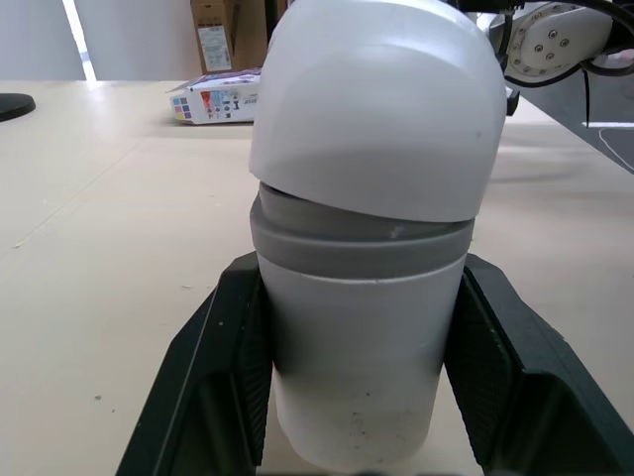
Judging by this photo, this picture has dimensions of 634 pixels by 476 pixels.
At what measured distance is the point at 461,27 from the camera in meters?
0.063

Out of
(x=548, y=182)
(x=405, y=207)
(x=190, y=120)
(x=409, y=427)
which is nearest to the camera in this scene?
(x=405, y=207)

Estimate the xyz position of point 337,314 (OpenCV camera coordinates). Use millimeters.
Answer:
(3, 13, 67)

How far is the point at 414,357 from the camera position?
0.240 ft

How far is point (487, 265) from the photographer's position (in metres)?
0.078

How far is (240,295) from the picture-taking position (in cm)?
7.1

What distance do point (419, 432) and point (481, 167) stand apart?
0.199ft

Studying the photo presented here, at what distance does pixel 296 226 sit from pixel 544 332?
0.044 meters

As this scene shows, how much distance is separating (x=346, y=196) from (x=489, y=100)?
2.8cm

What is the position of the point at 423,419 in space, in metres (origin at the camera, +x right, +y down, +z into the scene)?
(0.024, 0.040, 0.087)

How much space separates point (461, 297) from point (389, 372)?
2.0 cm

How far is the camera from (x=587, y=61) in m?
0.287

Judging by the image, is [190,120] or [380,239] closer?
[380,239]

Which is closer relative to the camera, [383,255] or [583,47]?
[383,255]

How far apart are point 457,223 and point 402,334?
22mm

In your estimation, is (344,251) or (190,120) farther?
(190,120)

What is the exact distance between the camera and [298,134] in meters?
0.060

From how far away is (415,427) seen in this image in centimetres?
8.5

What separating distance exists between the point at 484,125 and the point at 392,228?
0.071 ft

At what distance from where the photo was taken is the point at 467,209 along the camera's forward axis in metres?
0.064

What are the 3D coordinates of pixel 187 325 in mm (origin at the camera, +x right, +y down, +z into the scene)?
(-22, 15, 67)

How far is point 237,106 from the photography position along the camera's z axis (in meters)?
0.364

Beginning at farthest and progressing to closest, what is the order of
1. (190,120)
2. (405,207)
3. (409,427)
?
1. (190,120)
2. (409,427)
3. (405,207)
